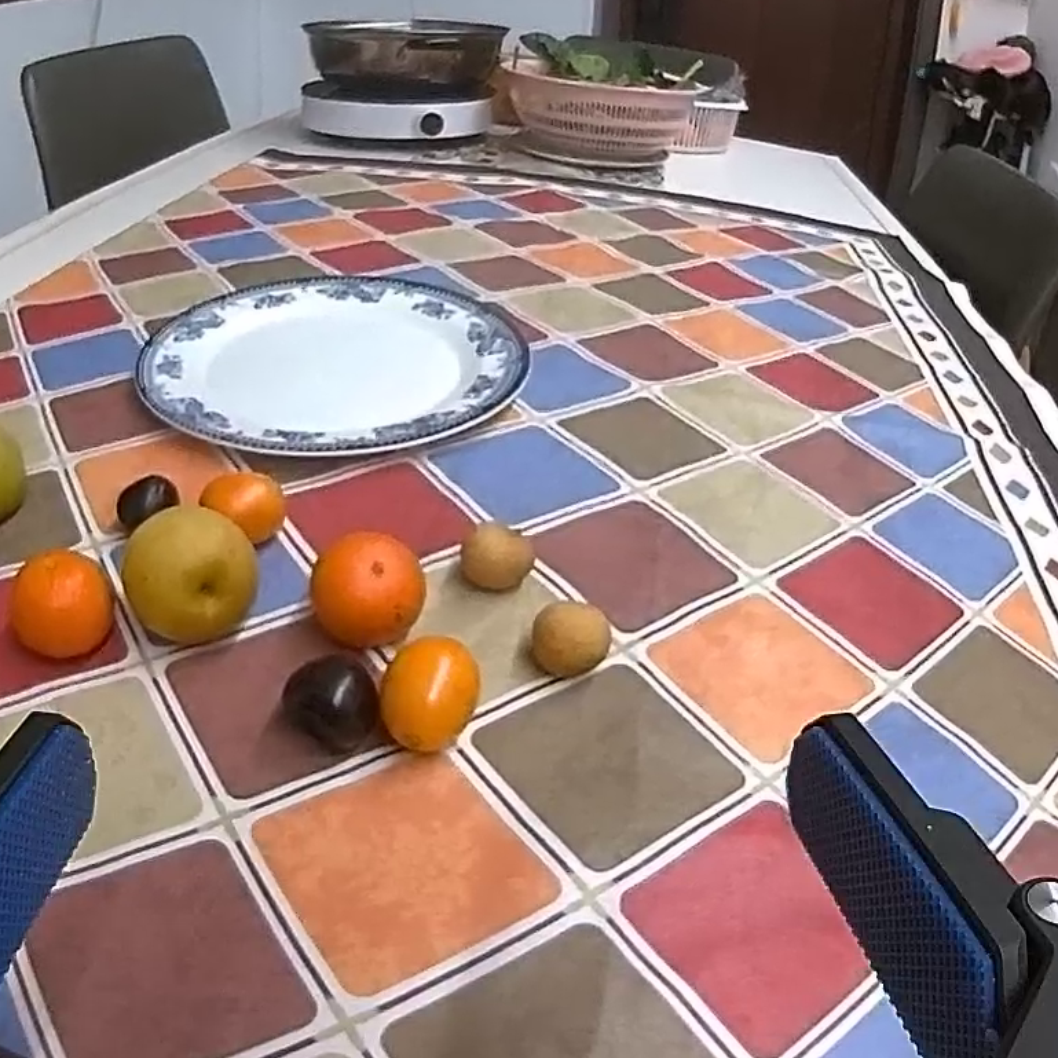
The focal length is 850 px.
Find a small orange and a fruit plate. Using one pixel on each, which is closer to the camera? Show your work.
Small orange: pixel (370, 590), depth ≈ 28.4 cm
Fruit plate: pixel (317, 368), depth ≈ 47.3 cm
Depths: 28.4 < 47.3
Closer: small orange
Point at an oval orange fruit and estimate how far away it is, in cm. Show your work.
Pixel: (431, 684)
Opposite edges: (430, 637), (430, 751)
Size in pixels = 751 - 637 = 114 px
Physical size ≈ 3.6 cm
Depth = focal length × physical size / size in pixels = 850 × 3.6 / 114 = 26.8 cm
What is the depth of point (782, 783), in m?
0.25
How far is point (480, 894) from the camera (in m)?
0.22
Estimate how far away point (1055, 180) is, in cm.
164.1
